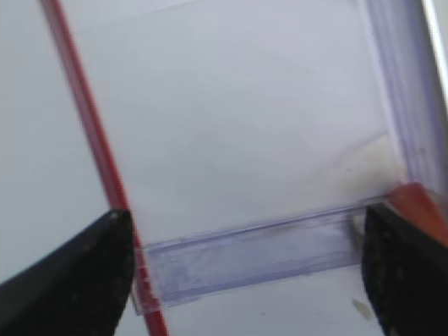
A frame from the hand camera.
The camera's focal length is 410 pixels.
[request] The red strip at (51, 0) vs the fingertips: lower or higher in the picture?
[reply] higher
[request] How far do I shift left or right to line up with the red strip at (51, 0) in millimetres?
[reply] left by 102 mm
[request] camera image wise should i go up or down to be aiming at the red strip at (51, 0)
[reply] up
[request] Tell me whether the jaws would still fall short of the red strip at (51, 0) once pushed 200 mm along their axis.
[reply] nope
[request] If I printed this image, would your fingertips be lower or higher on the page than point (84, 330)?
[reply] higher
